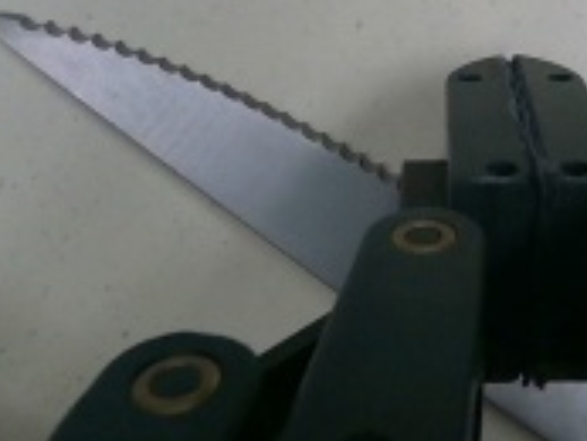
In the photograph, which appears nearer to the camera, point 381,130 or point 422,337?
point 422,337

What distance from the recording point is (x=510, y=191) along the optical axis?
0.08m

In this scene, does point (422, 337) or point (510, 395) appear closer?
point (422, 337)

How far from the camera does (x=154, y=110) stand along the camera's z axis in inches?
4.26

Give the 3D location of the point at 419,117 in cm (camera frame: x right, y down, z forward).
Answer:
(1.9, -1.5, 10.8)

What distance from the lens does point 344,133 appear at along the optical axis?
0.11 meters

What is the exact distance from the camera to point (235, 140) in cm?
10.8

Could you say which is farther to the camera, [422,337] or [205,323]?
[205,323]

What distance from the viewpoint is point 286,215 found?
0.11m

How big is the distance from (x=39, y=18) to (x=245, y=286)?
0.152 feet

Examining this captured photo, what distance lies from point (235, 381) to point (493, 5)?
72 mm

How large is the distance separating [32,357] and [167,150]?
0.03 m

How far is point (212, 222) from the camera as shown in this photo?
110 millimetres

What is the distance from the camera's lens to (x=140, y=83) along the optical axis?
10.8 cm

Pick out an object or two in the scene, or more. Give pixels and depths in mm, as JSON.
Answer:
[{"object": "serrated knife", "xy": [198, 123], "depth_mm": 108}]

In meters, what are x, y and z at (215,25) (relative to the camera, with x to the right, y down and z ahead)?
(-0.011, -0.028, 0.108)

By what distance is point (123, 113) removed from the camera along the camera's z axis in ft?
0.35
